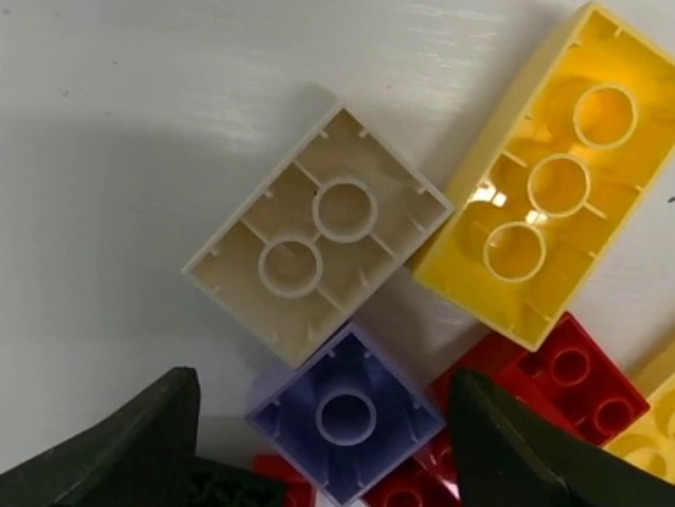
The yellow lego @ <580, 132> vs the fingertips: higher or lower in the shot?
Higher.
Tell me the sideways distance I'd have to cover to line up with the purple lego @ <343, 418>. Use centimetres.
Right by 0.5cm.
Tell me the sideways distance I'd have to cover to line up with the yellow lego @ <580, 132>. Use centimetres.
Right by 5.2cm.
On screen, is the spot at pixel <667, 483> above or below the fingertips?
Below.
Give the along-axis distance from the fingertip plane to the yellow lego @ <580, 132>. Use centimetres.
3.1cm.
